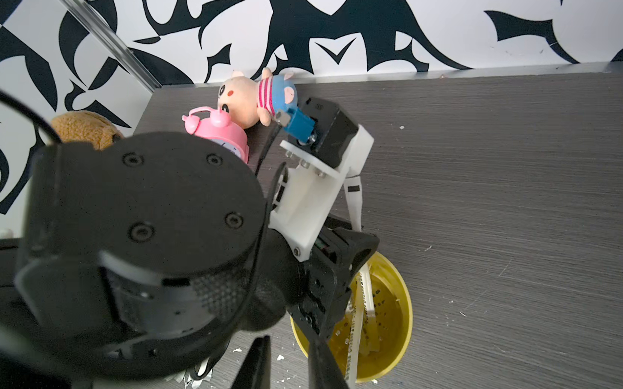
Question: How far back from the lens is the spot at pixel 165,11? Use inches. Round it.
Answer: roughly 22 inches

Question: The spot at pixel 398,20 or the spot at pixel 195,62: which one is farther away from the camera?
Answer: the spot at pixel 195,62

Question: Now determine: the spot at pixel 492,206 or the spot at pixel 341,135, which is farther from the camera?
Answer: the spot at pixel 492,206

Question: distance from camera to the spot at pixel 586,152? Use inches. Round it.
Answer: roughly 15 inches

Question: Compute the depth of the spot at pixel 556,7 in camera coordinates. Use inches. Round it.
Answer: roughly 16 inches

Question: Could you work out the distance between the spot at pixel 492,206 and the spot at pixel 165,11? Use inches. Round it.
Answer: roughly 29 inches

